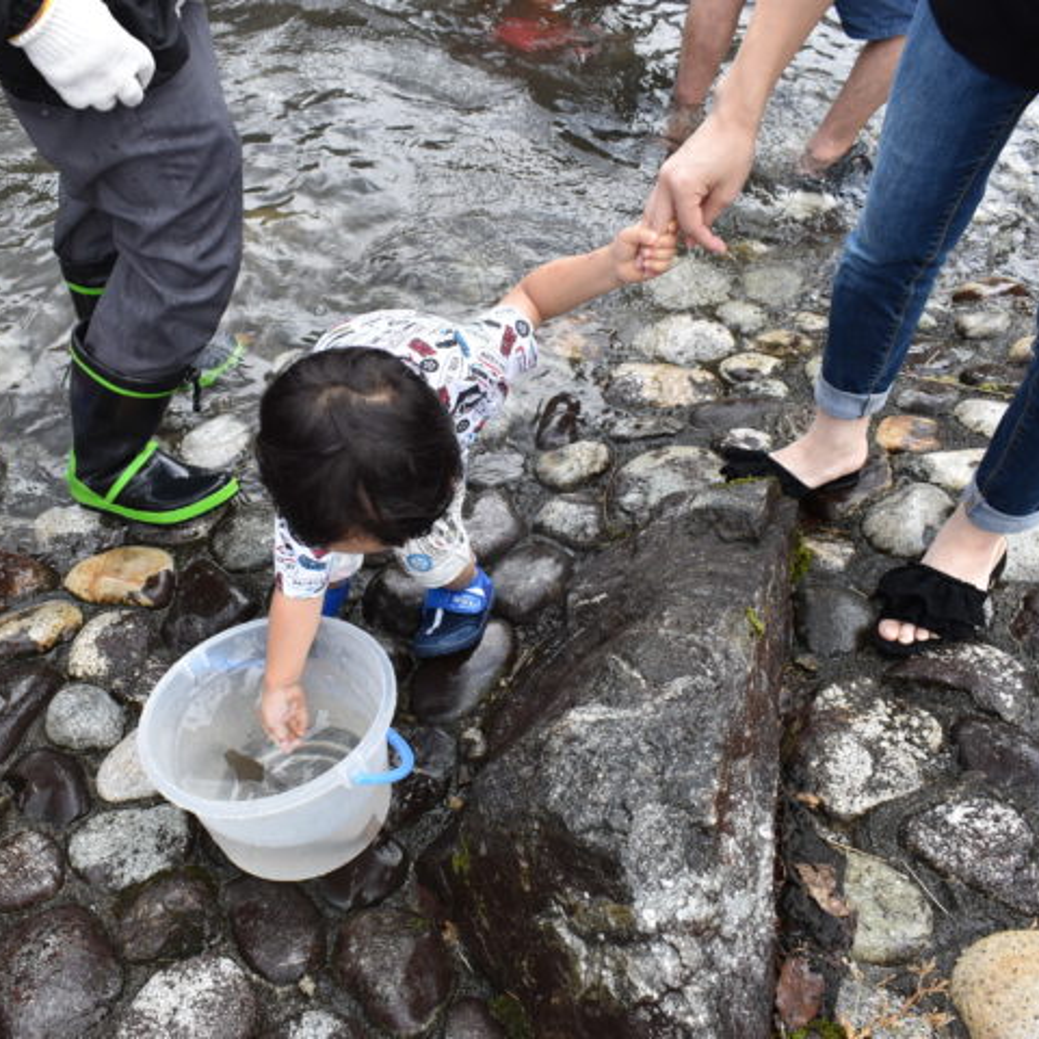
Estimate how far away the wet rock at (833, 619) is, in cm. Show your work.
Edges: (826, 582), (826, 658)
Real size ~ 18.0 cm
Size in the image = 658 - 582 = 76 px
Focal length ~ 990 px
Distance from the camera = focal length * real size / size in the image = 990 * 18.0 / 76 = 234.5 cm
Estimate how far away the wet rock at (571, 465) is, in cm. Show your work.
Edges: (535, 476), (610, 452)
Real size ~ 22.9 cm
Size in the image = sqrt((610 - 535)**2 + (476 - 452)**2) = 79 px
Distance from the camera = focal length * real size / size in the image = 990 * 22.9 / 79 = 287.0 cm
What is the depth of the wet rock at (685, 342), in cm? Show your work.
Edges: (633, 342), (736, 342)
Real size ~ 34.9 cm
Size in the image = 736 - 633 = 103 px
Distance from the camera = focal length * real size / size in the image = 990 * 34.9 / 103 = 335.4 cm
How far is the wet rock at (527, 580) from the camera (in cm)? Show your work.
Edges: (527, 540), (527, 623)
Real size ~ 21.3 cm
Size in the image = 623 - 540 = 83 px
Distance from the camera = focal length * real size / size in the image = 990 * 21.3 / 83 = 254.1 cm
